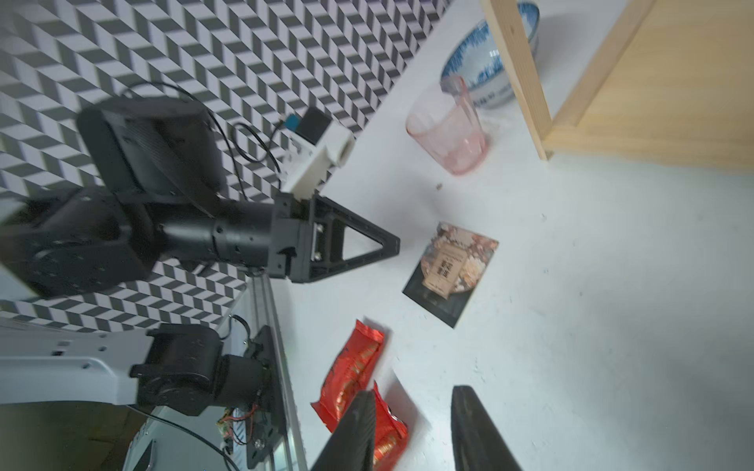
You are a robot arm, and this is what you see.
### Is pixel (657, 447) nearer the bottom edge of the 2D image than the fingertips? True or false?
True

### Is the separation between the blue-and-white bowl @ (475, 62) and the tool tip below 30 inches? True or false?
True

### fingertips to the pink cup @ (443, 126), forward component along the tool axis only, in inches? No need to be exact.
Roughly 9 inches

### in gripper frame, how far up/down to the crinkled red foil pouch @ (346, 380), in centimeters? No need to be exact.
Down: 14 centimeters

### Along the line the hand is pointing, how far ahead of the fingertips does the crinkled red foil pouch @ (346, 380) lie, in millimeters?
Roughly 114 millimeters

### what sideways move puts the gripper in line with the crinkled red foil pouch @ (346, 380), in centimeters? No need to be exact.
Left: 5 centimeters

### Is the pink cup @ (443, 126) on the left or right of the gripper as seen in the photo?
Right

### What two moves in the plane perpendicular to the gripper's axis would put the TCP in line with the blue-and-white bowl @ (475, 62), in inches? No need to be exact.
Right: 4 inches / up: 5 inches

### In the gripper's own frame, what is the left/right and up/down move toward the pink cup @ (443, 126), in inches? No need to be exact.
Right: 2 inches / up: 3 inches

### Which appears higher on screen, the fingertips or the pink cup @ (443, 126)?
The pink cup @ (443, 126)

